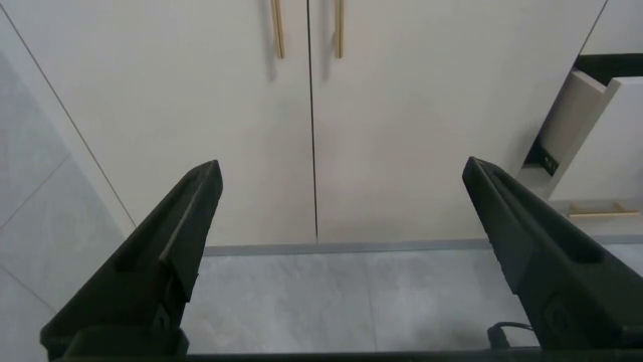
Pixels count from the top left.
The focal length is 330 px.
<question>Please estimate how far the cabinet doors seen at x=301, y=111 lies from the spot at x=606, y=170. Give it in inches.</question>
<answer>20 in</answer>
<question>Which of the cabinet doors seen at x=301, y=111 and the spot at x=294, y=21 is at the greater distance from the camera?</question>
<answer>the cabinet doors seen at x=301, y=111</answer>
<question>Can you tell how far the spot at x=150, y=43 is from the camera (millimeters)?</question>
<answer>471 mm</answer>
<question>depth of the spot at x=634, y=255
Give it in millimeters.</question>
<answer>857 mm</answer>
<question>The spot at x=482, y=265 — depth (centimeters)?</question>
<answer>85 cm</answer>
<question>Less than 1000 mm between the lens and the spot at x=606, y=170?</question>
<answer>yes</answer>
